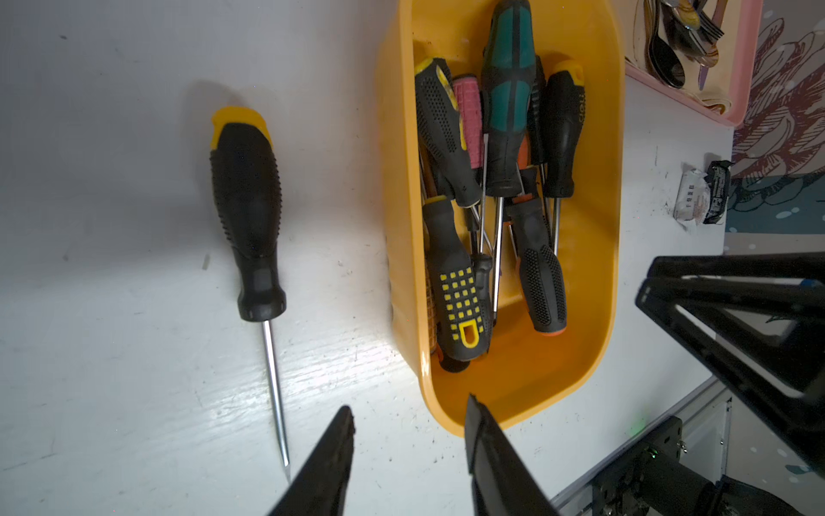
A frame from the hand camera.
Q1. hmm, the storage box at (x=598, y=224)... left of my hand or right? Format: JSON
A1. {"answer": "right"}

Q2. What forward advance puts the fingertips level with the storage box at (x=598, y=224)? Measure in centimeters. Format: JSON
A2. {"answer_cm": 12.7}

